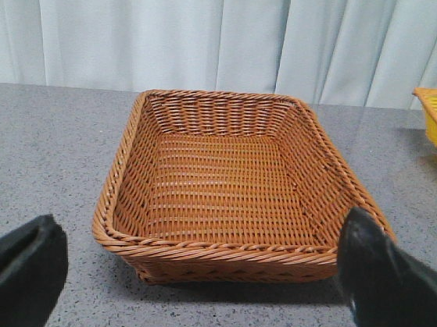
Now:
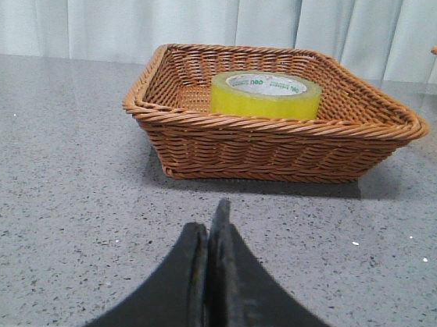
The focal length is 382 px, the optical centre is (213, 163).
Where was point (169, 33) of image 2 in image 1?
[150, 58]
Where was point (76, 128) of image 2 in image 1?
[50, 205]
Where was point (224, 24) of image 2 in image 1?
[206, 52]
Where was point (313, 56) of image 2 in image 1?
[294, 104]
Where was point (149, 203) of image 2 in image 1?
[120, 325]
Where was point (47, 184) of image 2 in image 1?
hidden
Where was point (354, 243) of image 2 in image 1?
out of view
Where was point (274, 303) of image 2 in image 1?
on the gripper
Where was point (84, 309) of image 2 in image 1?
out of view
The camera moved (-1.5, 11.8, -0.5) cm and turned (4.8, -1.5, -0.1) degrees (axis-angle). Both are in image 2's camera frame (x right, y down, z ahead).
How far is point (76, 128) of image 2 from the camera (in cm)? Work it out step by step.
Match in image 1: (50, 205)
Lens distortion: small
Without the rotation = (50, 205) rotated by (-4.8, 1.5, 0.1) degrees = (60, 237)
Disparity in y = 237 - 128 = 109 px
Pixels from centre = 237 - 163 = 74 px
Depth = (focal length * move down - pixels from centre * move ahead) / disparity = (382 * 11.8 - 74 * (-0.5)) / 109 = (4507.6 - (-37)) / 109 = 4544.6 / 109 = 41.7 cm
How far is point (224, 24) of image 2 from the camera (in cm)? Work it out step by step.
Match in image 1: (206, 52)
Lens distortion: small
Without the rotation = (206, 52) rotated by (-4.8, 1.5, 0.1) degrees = (216, 86)
Disparity in y = 86 - 24 = 62 px
Pixels from centre = 86 - 163 = -77 px
Depth = (focal length * move down - pixels from centre * move ahead) / disparity = (382 * 11.8 - (-77) * (-0.5)) / 62 = (4507.6 - 38.5) / 62 = 4469.1 / 62 = 72.1 cm
